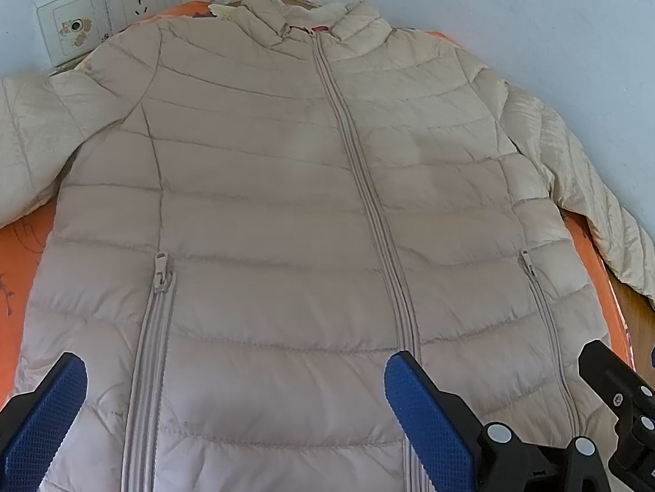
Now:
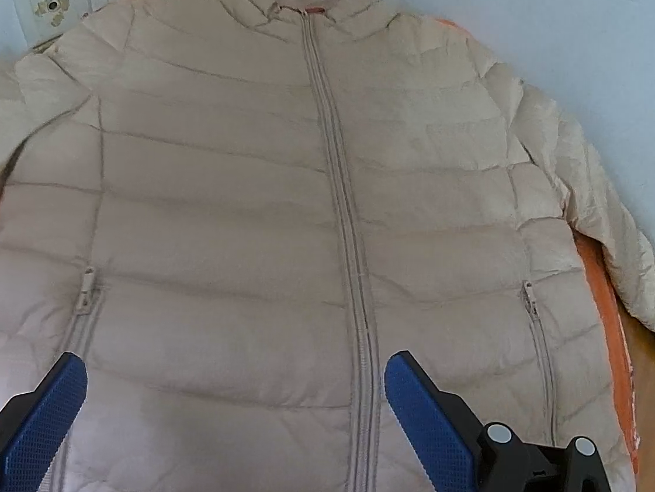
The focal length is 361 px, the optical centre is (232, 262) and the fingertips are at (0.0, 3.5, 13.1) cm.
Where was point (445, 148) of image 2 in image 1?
[445, 145]
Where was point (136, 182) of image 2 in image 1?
[192, 181]
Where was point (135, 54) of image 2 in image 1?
[168, 71]
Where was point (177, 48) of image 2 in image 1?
[205, 66]
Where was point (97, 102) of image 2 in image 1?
[142, 113]
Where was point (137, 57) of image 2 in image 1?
[169, 73]
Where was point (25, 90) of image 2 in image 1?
[68, 102]
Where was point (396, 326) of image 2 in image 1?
[423, 286]
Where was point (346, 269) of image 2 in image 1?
[377, 244]
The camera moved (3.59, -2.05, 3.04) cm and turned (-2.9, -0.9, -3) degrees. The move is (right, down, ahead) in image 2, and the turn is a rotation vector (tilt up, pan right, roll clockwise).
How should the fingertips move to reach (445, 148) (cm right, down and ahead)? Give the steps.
Same point in image 1: (445, 145)
Lens distortion: too large to triangulate
Depth ~ 22.0 cm
Right of the camera ~ 15.4 cm
Down from the camera ~ -8.2 cm
From the fingertips = (right, down, depth) - fingertips = (15.4, -8.2, 22.0) - (0.0, 3.5, 13.1) = (15.4, -11.7, 8.9) cm
Between the fingers? no
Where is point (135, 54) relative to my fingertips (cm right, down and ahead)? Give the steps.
Same point in image 1: (168, 71)
Lens distortion: too large to triangulate
Depth ~ 25.6 cm
Right of the camera ~ -8.0 cm
Down from the camera ~ -17.2 cm
From the fingertips = (right, down, depth) - fingertips = (-8.0, -17.2, 25.6) - (0.0, 3.5, 13.1) = (-8.0, -20.7, 12.5) cm
Between the fingers? no
